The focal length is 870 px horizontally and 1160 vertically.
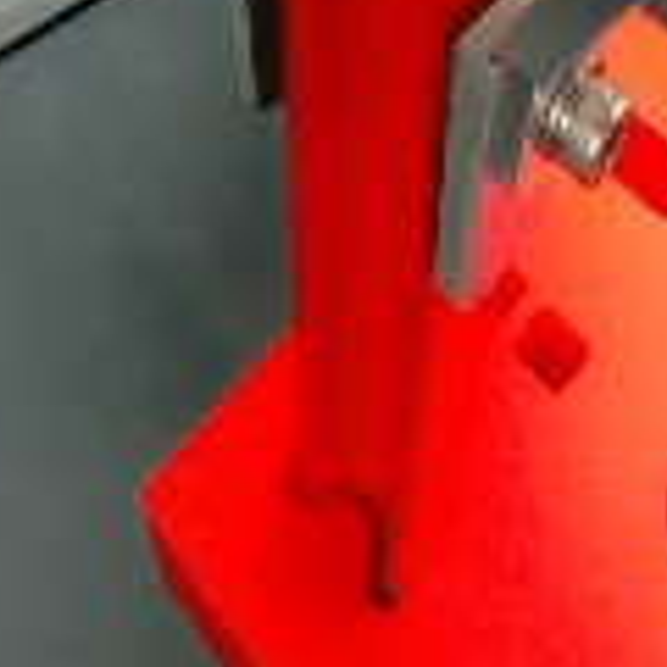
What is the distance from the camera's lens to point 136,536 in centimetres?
28.8

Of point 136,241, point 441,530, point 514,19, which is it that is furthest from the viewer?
point 136,241

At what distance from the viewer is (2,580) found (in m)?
0.28

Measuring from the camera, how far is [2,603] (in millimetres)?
278

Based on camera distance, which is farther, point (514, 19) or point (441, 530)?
point (441, 530)

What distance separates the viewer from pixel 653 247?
279 mm

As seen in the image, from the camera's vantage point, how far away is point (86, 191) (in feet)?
1.14

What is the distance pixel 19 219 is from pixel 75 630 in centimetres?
13.1

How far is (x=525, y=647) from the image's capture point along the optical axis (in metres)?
0.22

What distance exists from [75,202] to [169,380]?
76 mm

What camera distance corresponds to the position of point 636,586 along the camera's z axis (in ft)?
0.76

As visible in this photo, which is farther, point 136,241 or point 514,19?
point 136,241

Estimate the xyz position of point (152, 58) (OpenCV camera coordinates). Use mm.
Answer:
(-79, -91, 380)

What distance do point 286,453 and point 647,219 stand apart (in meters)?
0.13

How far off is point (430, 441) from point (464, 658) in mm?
49

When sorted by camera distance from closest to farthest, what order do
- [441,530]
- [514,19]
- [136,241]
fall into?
[514,19]
[441,530]
[136,241]

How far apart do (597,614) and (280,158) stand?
0.633 feet

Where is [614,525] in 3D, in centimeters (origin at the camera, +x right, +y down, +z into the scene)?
(7.7, 4.0, 23.8)

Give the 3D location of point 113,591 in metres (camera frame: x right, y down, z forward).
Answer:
(-0.071, 0.062, 0.280)

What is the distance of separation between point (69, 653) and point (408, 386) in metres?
0.15

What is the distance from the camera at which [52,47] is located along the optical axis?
38.2cm

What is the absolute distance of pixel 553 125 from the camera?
119 mm
